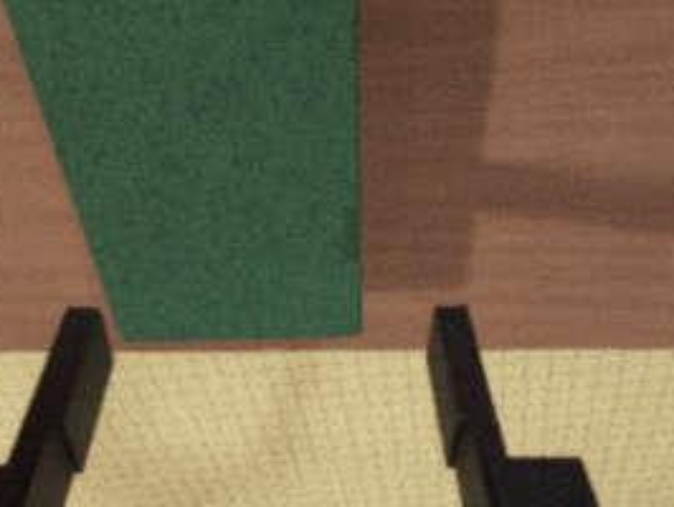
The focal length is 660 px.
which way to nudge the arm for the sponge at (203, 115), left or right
The sponge at (203, 115)? left.
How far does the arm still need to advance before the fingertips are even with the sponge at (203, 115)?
Close to 0.040 m.
